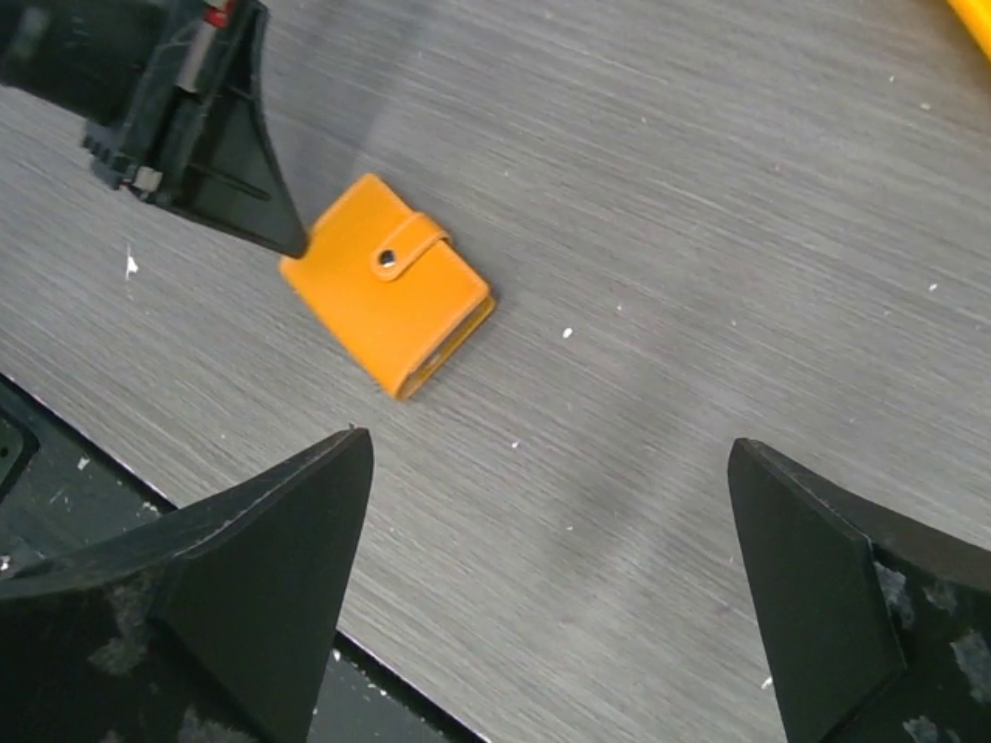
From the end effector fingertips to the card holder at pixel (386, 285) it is 21.7 cm.
